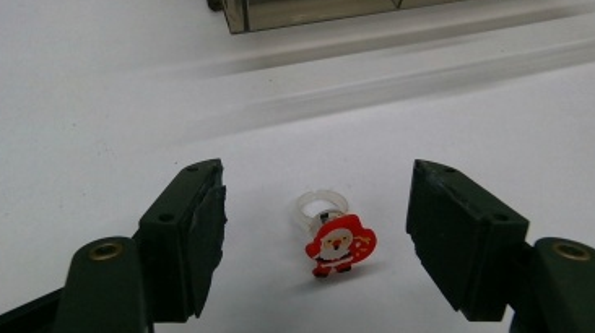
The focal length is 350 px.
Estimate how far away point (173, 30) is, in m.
0.203
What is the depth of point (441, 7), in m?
0.222
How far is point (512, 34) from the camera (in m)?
0.209
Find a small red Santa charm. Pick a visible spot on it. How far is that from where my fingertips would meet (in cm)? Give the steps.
Where the fingertips would meet: pixel (325, 190), depth ≈ 11.2 cm
Small red Santa charm: pixel (343, 244), depth ≈ 11.8 cm
Forward = object depth − fingertip depth = 11.8 − 11.2 = 0.6 cm
Right of the fingertips ≈ 0.7 cm
Down from the fingertips ≈ 1.8 cm
Distance = √(forward² + right² + down²) = √(0.6² + 0.7² + 1.8²) = 2.0 cm
